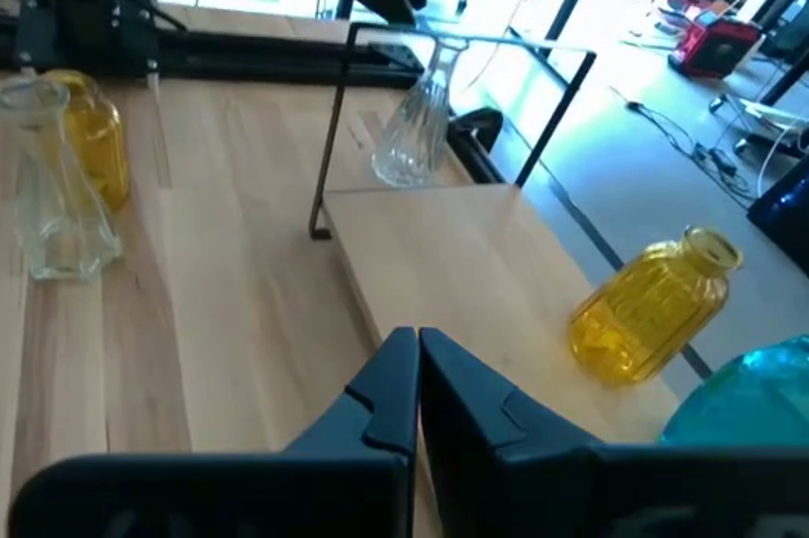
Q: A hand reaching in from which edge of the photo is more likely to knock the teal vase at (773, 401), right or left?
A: Right
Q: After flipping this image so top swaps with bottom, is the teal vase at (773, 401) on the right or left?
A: Right
